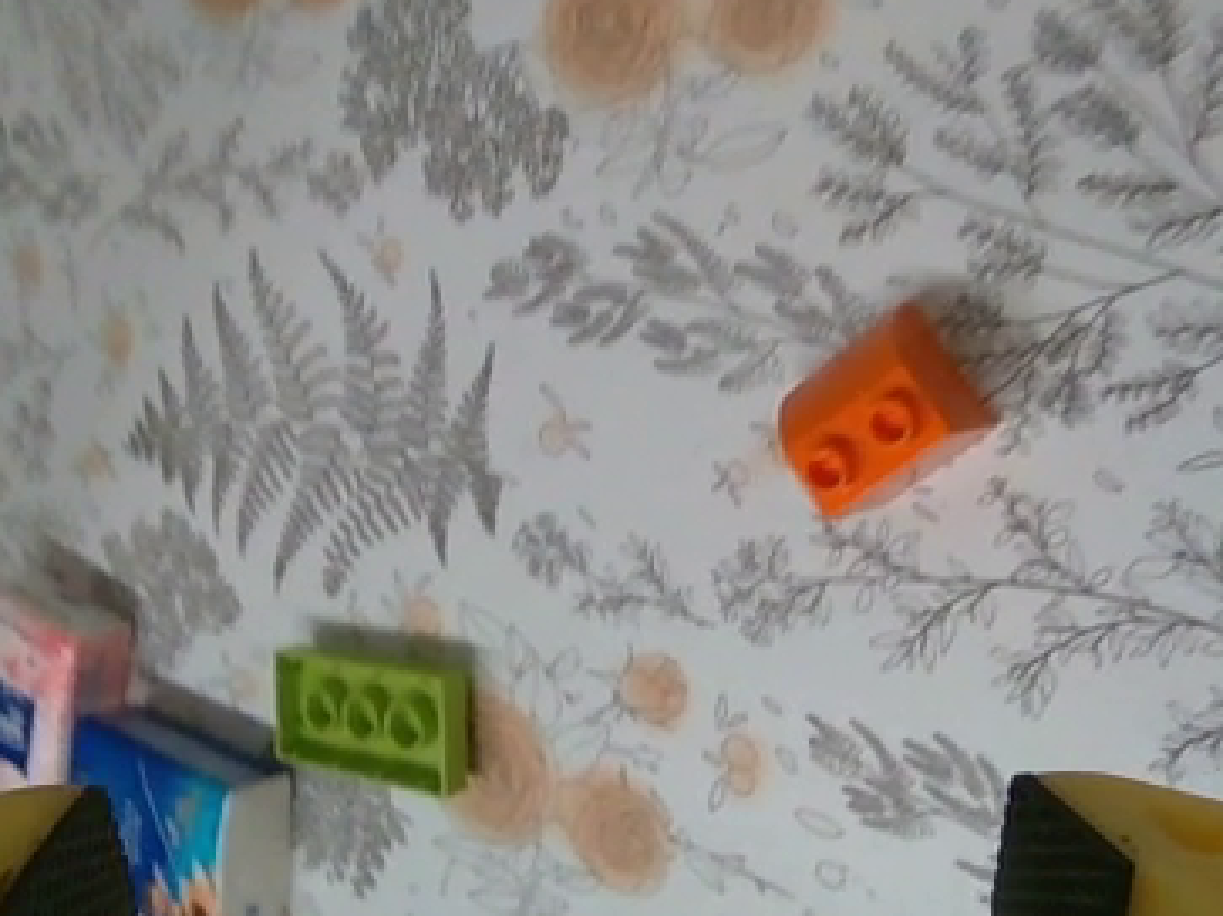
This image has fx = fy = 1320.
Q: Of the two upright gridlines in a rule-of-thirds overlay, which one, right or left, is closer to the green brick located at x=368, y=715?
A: left
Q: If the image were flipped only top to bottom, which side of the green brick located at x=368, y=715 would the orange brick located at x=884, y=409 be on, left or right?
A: right
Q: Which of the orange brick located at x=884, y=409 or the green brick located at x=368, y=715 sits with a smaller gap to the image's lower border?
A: the green brick
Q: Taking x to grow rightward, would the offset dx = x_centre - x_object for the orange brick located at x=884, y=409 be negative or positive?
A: negative
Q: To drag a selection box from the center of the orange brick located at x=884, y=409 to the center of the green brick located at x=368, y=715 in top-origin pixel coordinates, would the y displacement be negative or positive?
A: positive
